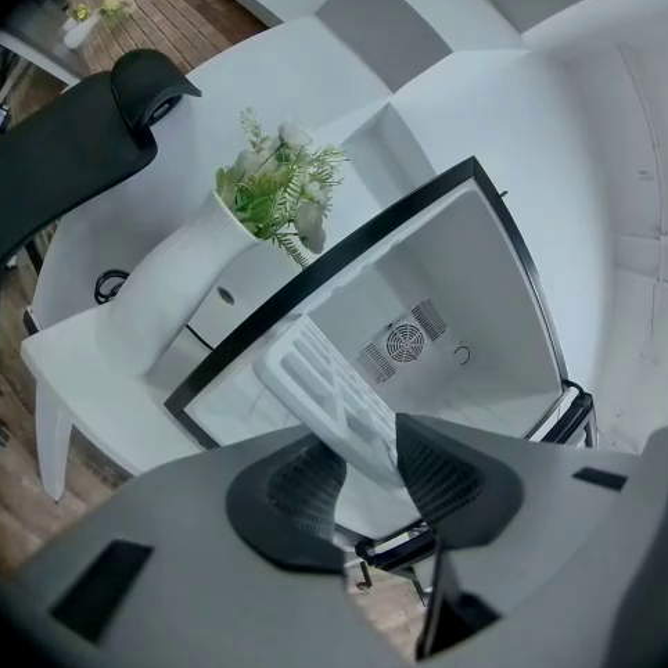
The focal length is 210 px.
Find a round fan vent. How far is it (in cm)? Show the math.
Location: (408, 340)
Edges: (405, 324), (405, 361)
Span in the image = 361 - 324 = 37 px
Actual span ≈ 7.7 cm
Distance from the camera = focal length × actual span / span in the image = 210 × 7.7 / 37 = 43.7 cm
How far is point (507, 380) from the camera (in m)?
0.363
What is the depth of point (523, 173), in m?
0.536
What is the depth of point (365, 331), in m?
0.409
